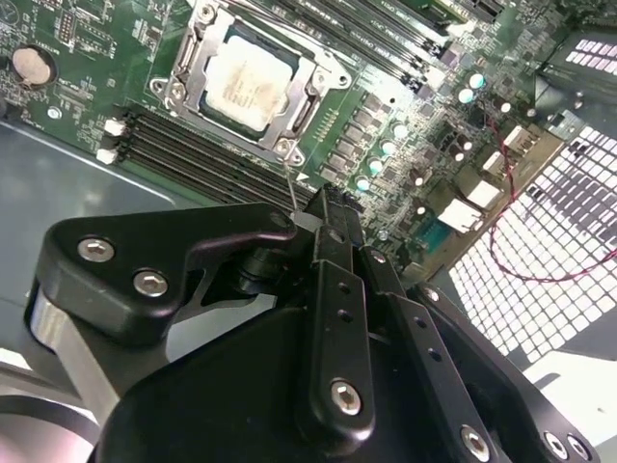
(1) Depth estimate for the thin metal rod located at (290,185), please. I need it in cm. Leave out the unit.
Solution: 25.4
(2) Say which is nearer to the lens: the point at (516,257) or the point at (411,160).
Solution: point at (516,257)
(3) Let me know the depth of the point at (259,96). I need it in cm. Leave out the unit.
Solution: 22.0
(4) What's the distance from my viewpoint to the chip located at (254,84) in cm? Leave out the unit.
Solution: 21.6
(5) What distance separates the point at (259,96) from the chip located at (254,84) in cm? Leave out the unit.
Solution: 0.8
(6) How far away from the viewer does the point at (525,123) sit in cm? Leave out the unit.
Solution: 22.7
(7) What is the direct line distance between the thin metal rod located at (290,185) and the point at (411,160) in cm? Leave out the unit.
Solution: 8.0
(8) How far back from the lens is the point at (97,394) in cm? Leave out the unit.
Solution: 6.3
